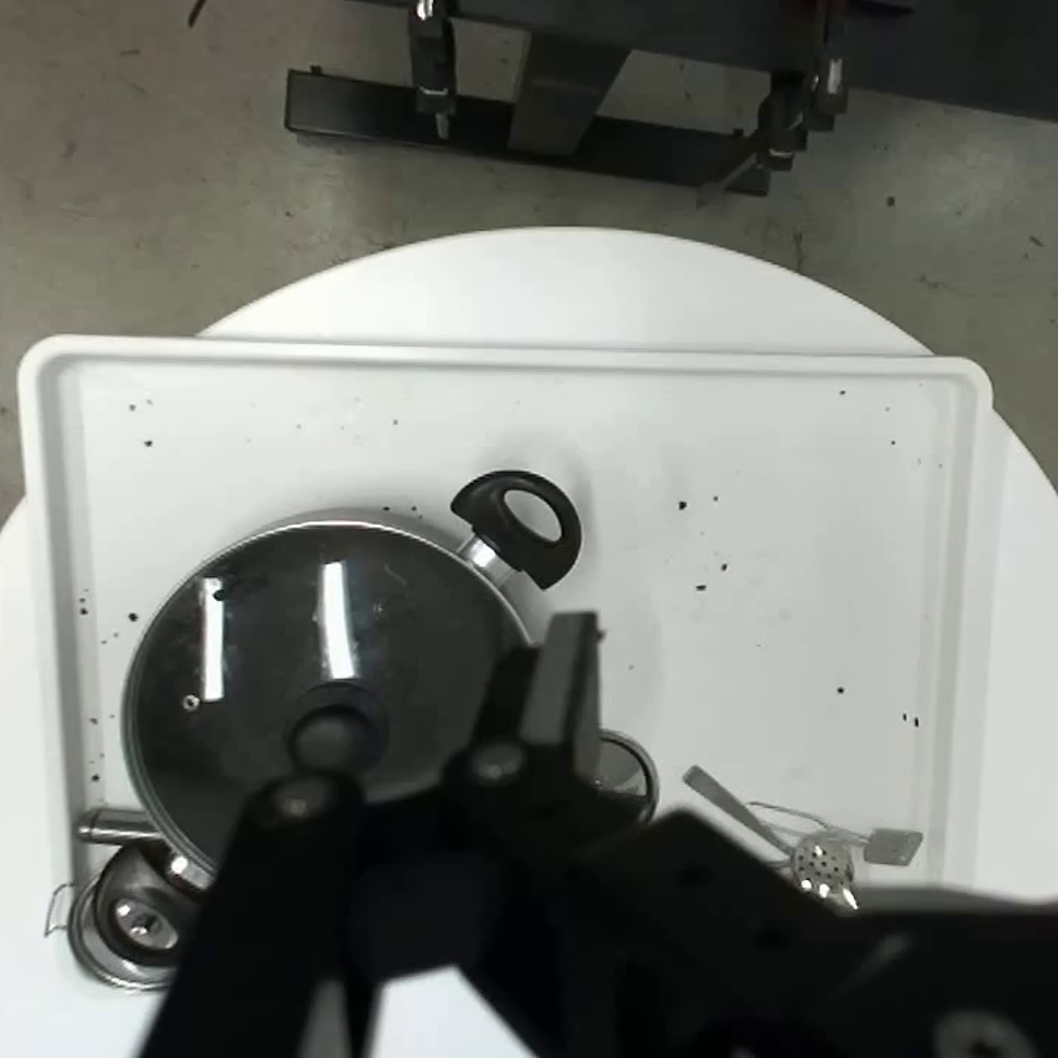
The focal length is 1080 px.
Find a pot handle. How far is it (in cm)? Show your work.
Position in the image: (553, 556)
Endpoints: (478, 478), (575, 563)
Apparent size = √((575 − 478)² + (563 − 478)²) = 129 px
Actual size ≈ 8.1 cm
Distance = focal length × actual size / apparent size = 1080 × 8.1 / 129 = 67.8 cm
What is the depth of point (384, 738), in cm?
67.1
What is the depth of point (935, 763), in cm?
87.0
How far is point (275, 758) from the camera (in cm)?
66.6
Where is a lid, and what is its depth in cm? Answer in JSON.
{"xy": [260, 661], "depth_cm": 66.0}
